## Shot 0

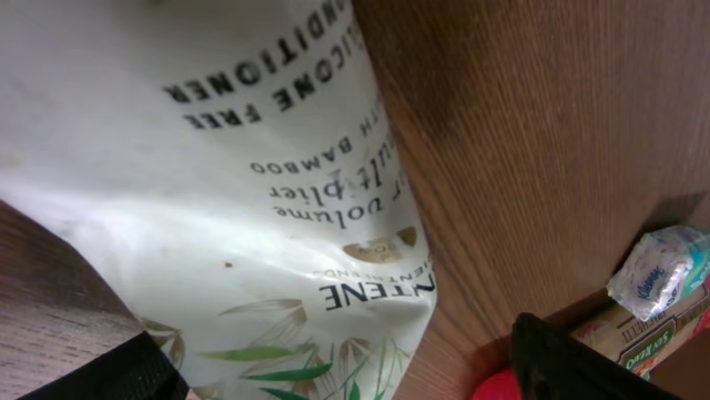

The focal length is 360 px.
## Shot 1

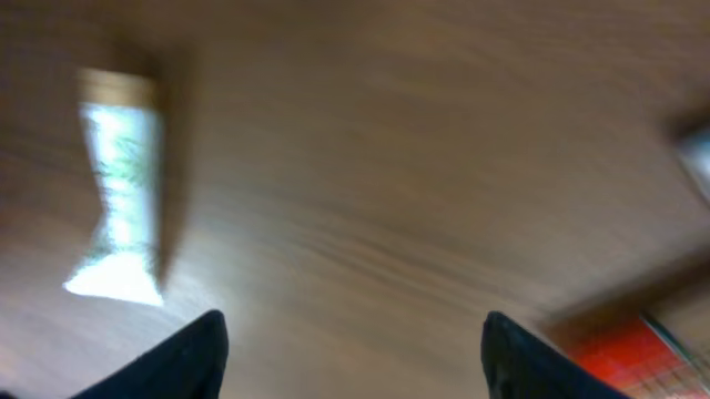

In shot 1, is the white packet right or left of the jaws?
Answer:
left
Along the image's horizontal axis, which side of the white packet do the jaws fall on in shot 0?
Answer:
left
